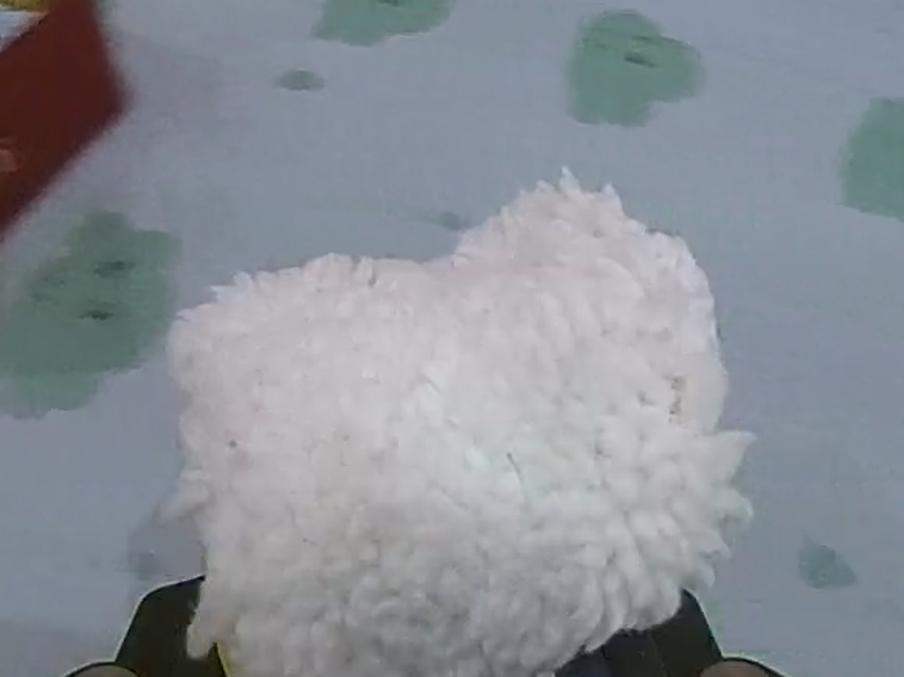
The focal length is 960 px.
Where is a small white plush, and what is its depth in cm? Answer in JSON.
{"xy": [470, 467], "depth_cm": 8.0}
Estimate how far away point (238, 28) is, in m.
0.32
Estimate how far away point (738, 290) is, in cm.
24.4
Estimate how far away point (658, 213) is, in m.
0.26
